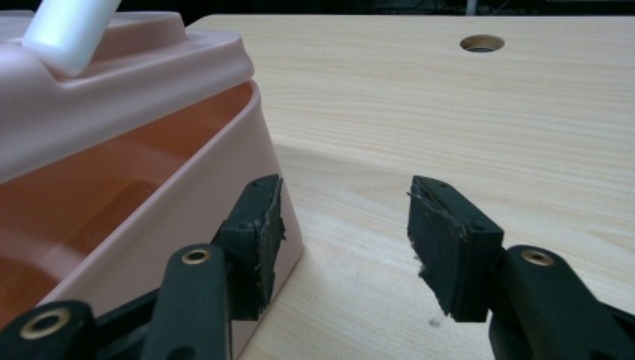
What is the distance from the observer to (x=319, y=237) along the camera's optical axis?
0.787 ft

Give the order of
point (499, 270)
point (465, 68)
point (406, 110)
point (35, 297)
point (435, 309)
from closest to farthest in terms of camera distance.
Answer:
point (499, 270)
point (435, 309)
point (35, 297)
point (406, 110)
point (465, 68)

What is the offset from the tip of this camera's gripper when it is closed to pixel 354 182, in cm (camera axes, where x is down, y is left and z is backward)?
(-0.4, -2.2, -16.0)

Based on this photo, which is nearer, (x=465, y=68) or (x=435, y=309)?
(x=435, y=309)

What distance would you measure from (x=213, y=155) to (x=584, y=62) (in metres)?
0.393

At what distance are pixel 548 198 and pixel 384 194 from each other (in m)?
0.114

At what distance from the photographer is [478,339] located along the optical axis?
175mm

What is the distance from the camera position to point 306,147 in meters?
0.314

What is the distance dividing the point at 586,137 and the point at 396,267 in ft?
0.642

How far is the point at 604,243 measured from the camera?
0.652 ft

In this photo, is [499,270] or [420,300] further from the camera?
[420,300]

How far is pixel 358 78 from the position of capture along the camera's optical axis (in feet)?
1.271

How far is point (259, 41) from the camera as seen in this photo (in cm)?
52.2

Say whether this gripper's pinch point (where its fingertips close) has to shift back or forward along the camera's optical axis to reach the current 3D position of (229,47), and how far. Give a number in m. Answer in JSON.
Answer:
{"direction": "forward", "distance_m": 0.020}

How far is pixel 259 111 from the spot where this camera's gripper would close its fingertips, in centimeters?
5.4

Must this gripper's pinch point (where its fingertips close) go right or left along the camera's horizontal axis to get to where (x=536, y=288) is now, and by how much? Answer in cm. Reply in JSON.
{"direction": "right", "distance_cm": 3.0}

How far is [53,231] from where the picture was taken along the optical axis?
268mm

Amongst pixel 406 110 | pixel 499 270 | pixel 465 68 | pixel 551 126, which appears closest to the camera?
pixel 499 270

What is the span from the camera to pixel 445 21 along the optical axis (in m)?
0.458

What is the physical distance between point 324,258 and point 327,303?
3.2 cm

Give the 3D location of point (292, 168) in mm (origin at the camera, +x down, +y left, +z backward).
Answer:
(-10, 22, -297)

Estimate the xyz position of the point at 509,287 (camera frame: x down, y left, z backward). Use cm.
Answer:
(2.1, -3.8, -6.4)

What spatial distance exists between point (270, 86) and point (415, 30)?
220 mm

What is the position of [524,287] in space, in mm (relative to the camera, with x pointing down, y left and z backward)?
(20, -38, -59)

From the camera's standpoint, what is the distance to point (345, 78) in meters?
0.393

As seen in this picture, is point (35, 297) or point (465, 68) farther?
point (465, 68)
